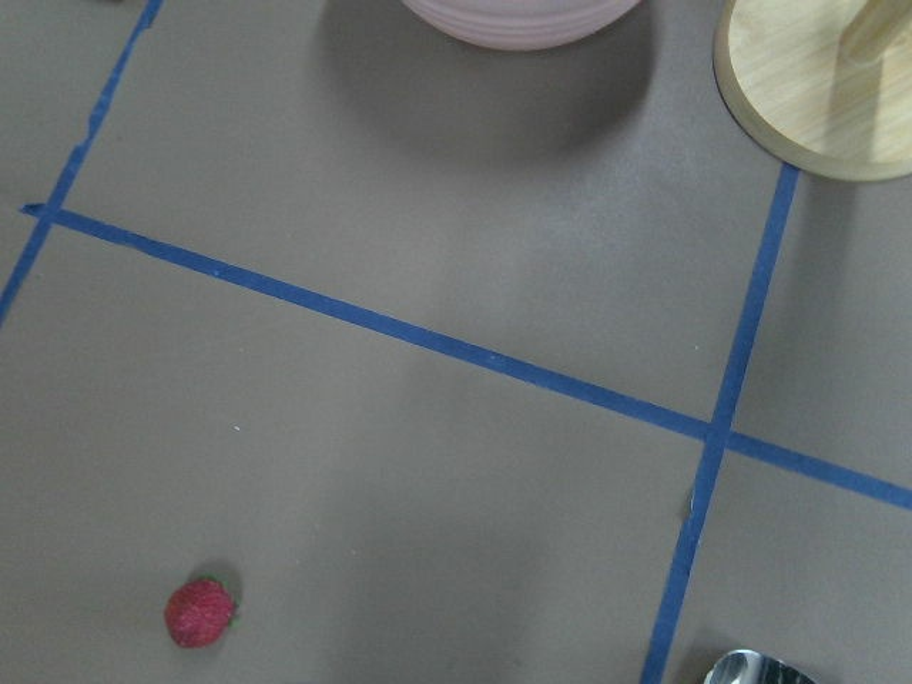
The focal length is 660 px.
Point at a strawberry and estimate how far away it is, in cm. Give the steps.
Location: (201, 609)
Edge pixels: (185, 584), (213, 640)
Apparent span = √((213 - 185)² + (640 - 584)²) = 63 px
True span ≈ 3.0 cm
Depth = focal length × true span / apparent span = 660 × 3.0 / 63 = 31.4 cm
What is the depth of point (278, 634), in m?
0.333
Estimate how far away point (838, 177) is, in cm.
36.4
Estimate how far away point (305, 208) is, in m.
0.381
